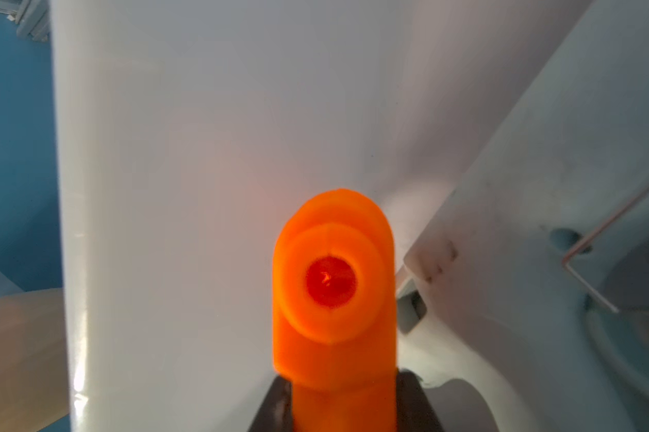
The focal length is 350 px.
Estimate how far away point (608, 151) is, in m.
0.069
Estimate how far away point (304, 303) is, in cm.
7.1
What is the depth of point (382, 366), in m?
0.071
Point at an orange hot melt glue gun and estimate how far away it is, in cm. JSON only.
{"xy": [333, 283], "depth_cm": 7.4}
